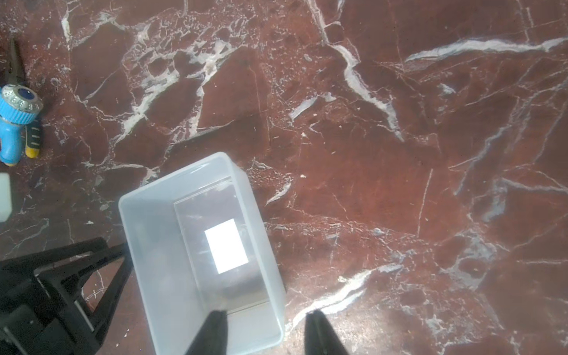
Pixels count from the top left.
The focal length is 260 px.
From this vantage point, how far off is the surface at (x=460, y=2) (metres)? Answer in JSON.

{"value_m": 0.262}

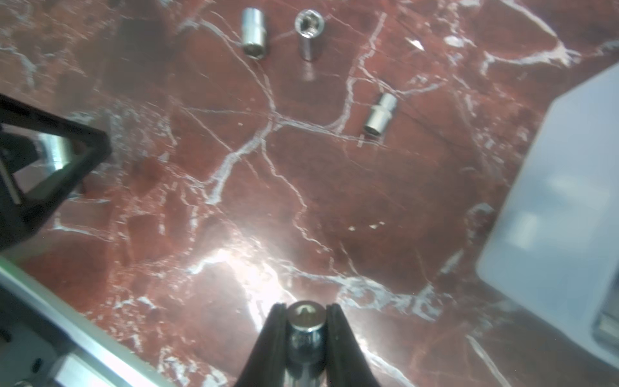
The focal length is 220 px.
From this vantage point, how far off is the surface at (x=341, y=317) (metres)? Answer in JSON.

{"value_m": 0.083}

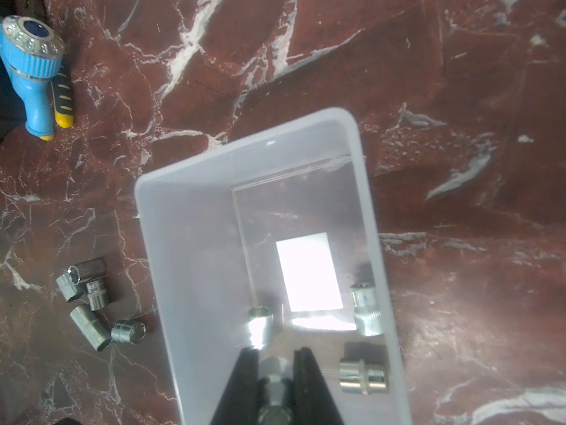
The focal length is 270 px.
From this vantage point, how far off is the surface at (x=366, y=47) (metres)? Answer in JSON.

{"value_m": 0.151}

